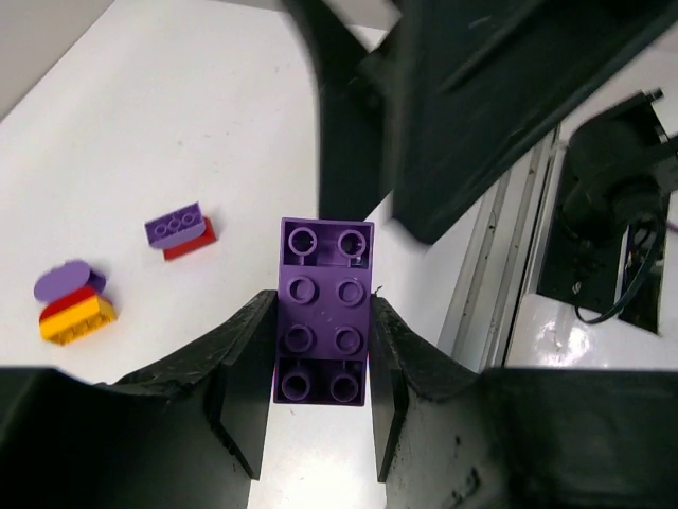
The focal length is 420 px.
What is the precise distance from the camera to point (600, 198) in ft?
1.14

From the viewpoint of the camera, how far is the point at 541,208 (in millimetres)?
476

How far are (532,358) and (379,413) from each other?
0.34m

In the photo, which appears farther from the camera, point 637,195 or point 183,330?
point 183,330

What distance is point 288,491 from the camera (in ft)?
1.21

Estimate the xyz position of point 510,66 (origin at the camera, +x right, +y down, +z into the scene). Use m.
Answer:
(0.038, -0.043, 0.093)

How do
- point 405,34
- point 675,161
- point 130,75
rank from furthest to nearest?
point 130,75 → point 675,161 → point 405,34

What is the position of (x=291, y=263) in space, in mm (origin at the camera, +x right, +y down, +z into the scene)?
(-16, 2, 141)

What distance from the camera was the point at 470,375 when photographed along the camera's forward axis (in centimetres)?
7.8

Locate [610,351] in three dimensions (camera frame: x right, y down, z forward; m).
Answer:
(0.255, 0.087, 0.386)

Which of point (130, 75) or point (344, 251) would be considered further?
point (130, 75)

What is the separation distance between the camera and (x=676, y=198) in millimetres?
456

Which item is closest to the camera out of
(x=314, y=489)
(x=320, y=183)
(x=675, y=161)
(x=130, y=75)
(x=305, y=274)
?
(x=305, y=274)

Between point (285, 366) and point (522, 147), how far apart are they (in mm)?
97

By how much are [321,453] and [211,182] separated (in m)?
0.34

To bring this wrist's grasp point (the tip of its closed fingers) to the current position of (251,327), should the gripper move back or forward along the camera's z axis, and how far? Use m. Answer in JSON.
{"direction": "back", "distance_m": 0.041}

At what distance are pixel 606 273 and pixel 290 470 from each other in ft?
1.19

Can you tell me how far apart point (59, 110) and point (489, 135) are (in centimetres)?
71.0

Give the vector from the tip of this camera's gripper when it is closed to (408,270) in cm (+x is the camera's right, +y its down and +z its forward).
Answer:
(8.0, -0.3, 29.7)

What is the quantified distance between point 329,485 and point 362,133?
1.037 ft

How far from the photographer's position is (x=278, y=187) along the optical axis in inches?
20.11

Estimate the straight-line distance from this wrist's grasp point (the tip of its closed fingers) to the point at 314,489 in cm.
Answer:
28.7

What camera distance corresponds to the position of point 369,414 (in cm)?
38.9

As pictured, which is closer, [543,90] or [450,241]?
[543,90]

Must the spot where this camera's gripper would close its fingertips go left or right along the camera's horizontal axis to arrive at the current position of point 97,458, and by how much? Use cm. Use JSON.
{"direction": "left", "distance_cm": 2.0}

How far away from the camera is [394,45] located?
0.578 ft

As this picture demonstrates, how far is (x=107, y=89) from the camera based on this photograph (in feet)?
2.04
